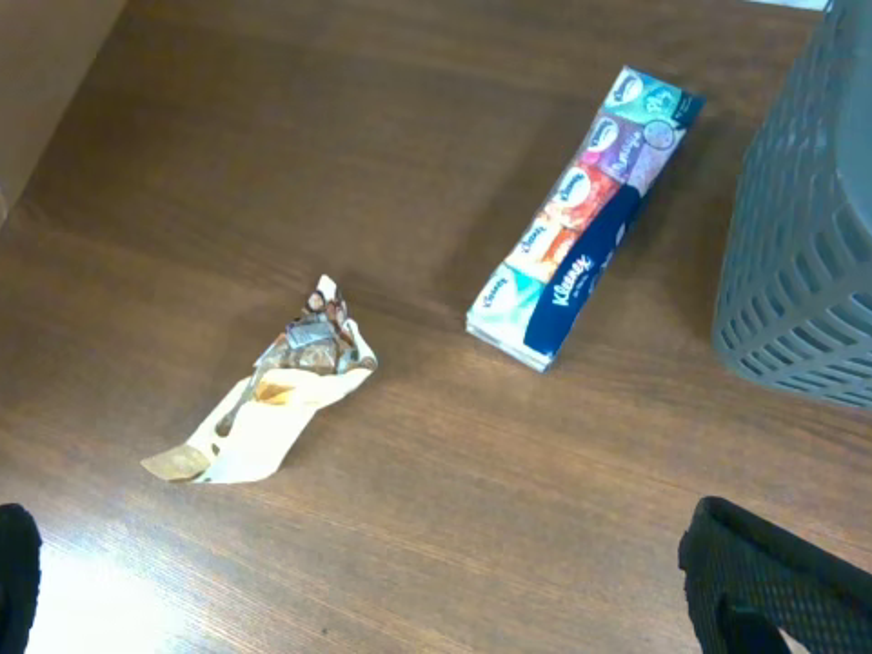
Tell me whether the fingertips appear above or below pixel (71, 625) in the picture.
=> above
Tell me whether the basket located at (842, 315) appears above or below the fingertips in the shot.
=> above
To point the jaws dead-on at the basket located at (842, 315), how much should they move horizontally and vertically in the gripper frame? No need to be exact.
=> 22 centimetres right, then 5 centimetres down
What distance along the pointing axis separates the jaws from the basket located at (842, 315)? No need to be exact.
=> roughly 19 centimetres
